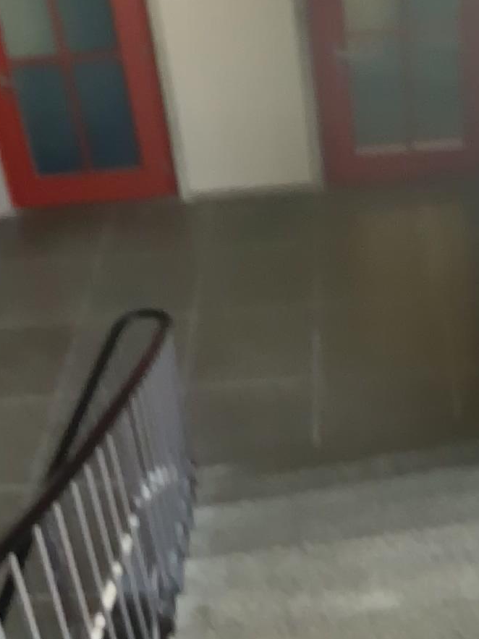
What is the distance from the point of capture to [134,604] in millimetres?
3626

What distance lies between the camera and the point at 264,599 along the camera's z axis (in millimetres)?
3942

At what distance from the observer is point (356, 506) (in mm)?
4695

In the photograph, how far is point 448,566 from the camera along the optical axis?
4.03m
